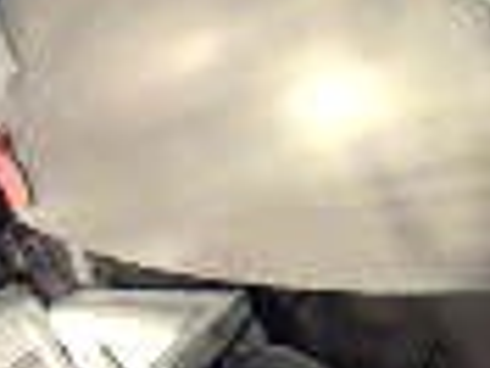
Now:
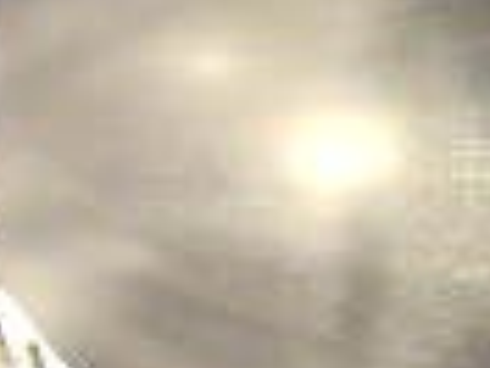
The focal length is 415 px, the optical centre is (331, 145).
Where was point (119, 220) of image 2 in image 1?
[186, 73]
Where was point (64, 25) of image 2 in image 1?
out of view
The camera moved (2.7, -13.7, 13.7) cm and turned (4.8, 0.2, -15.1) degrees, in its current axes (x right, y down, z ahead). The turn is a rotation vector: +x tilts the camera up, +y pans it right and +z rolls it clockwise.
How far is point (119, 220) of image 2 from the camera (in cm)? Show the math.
In image 1: (186, 73)
Lens distortion: too large to triangulate
Estimated depth ≈ 29.6 cm
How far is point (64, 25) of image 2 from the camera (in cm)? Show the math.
In image 1: out of view, so can't triangulate
Estimated depth ≈ 31.4 cm
